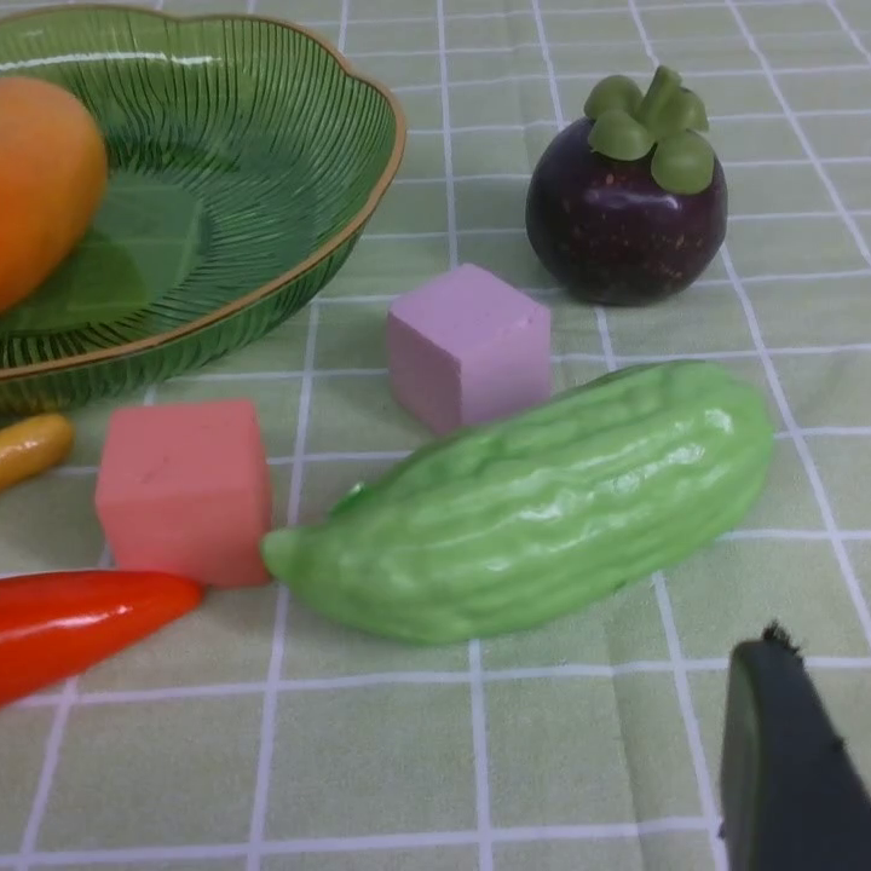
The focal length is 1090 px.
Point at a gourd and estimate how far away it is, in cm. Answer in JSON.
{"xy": [560, 500], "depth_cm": 24.7}
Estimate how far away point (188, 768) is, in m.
0.25
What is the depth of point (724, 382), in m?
0.27
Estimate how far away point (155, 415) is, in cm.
28.5
